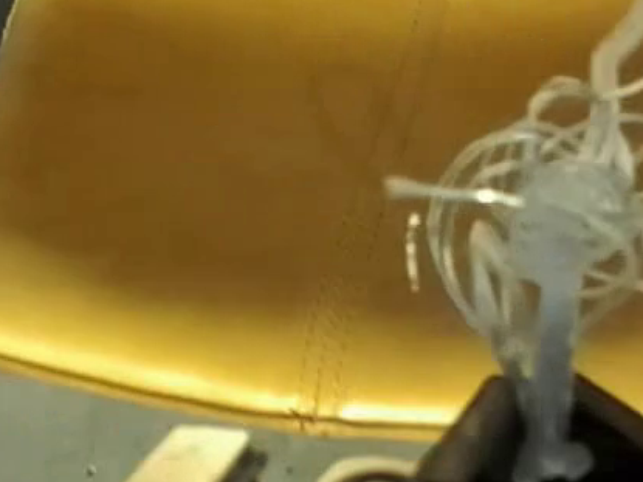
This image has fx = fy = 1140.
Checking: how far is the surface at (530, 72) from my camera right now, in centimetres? Close to 50.4 centimetres.
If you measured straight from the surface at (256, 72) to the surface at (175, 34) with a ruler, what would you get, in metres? Roughly 0.048 metres in a straight line.
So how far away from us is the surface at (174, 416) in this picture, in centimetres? Its depth is about 56.2 centimetres.
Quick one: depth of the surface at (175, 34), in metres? It's 0.542 metres away.
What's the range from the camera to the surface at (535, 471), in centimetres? It's about 13.0 centimetres away.
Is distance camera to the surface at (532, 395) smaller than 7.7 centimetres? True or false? false
